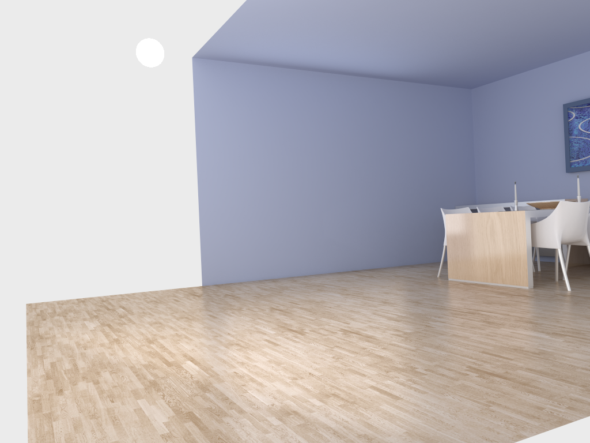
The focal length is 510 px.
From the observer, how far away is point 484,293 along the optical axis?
4.50 metres

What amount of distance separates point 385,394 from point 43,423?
4.31ft

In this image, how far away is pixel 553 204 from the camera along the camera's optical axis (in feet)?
17.8

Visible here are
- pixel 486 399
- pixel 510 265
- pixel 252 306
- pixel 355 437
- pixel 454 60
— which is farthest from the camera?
pixel 454 60

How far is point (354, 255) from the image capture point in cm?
705

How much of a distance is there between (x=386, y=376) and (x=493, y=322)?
1.35 m

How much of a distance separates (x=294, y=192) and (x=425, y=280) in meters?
2.04

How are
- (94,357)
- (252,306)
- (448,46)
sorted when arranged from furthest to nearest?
(448,46)
(252,306)
(94,357)

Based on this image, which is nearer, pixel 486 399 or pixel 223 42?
pixel 486 399

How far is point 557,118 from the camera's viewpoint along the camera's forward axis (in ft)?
22.6

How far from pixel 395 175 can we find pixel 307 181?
147cm

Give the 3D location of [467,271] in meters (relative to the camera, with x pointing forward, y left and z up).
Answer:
(5.32, -1.80, -0.52)

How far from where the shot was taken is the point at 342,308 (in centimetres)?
407

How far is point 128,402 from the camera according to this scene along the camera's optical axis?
2.09 metres

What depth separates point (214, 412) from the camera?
6.38 ft

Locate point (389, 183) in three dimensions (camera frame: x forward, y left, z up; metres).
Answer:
(7.36, -1.36, 0.55)

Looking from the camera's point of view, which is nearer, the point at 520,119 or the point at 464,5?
the point at 464,5

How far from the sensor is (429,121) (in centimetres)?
774

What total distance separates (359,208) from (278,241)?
1.33 m

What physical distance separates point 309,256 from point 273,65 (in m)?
2.49

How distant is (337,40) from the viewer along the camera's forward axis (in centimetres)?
568

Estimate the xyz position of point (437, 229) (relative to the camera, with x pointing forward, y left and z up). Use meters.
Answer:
(7.77, -2.17, -0.12)

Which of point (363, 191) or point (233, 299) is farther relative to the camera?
point (363, 191)
